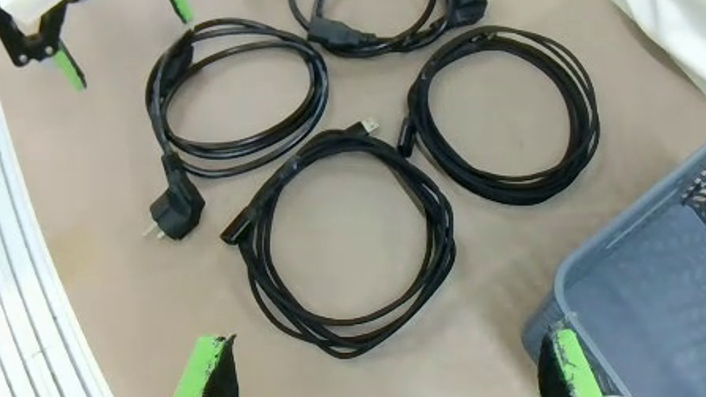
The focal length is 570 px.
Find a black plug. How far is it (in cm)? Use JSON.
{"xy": [177, 211], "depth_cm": 41.7}
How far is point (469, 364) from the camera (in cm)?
40.3
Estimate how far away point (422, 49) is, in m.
0.524
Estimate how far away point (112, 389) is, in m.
0.388
